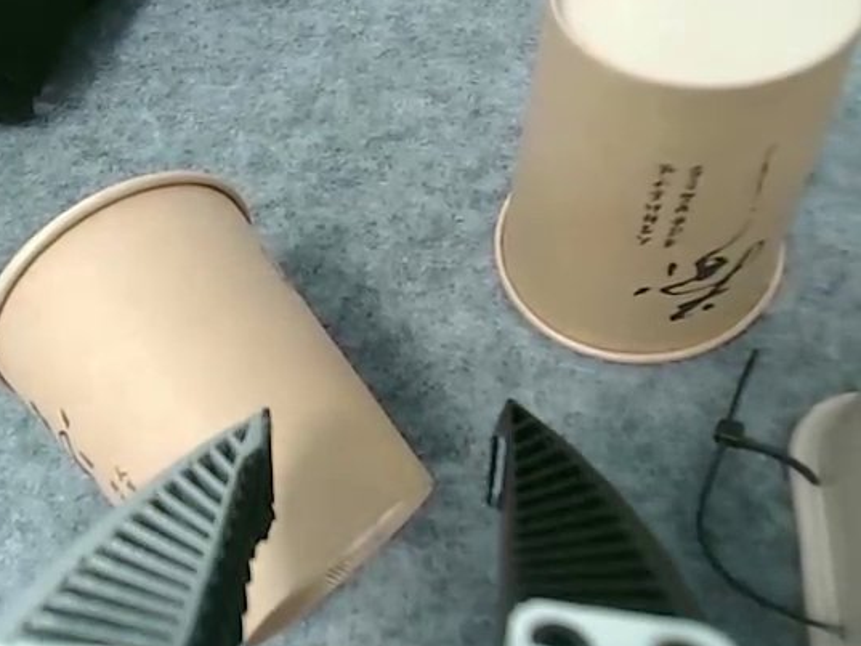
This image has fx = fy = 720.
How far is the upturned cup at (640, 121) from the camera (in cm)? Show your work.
Actual span ≈ 5.6 cm
Edges: (532, 98), (814, 158)
Apparent span = sqrt((814 - 532)^2 + (158 - 98)^2) = 288 px
Distance = focal length * actual span / apparent span = 720 * 5.6 / 288 = 14.0 cm
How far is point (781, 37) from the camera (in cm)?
12.2
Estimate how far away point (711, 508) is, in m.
0.174
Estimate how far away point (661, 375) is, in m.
0.191
